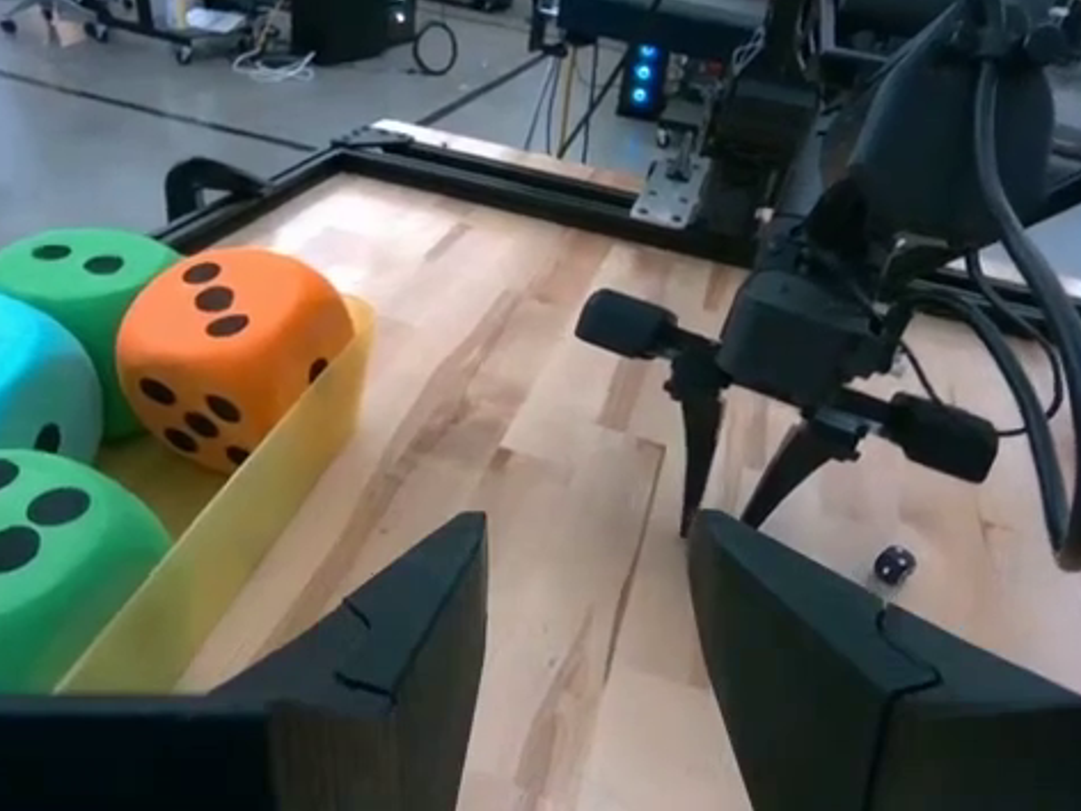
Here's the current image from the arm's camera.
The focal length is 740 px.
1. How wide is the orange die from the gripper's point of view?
10 centimeters
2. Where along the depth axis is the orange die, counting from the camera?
31 centimeters
